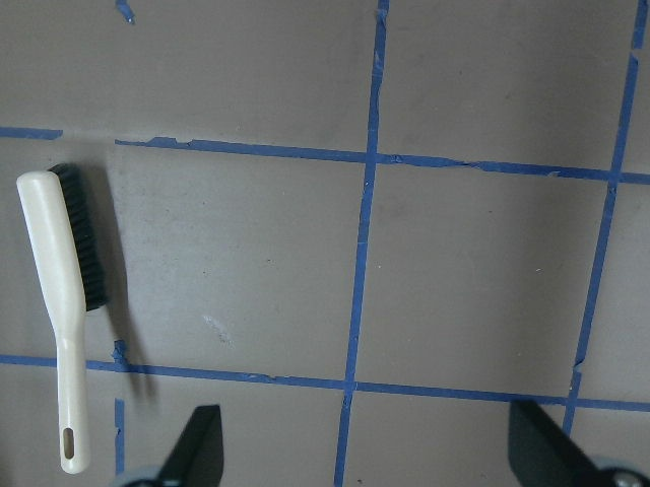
<question>What's the hand-relative offset to the brush handle at [39, 187]? Use mm. Return JSON. Positive means right and down and forward.</question>
<answer>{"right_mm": -266, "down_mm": -79, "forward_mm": 263}</answer>
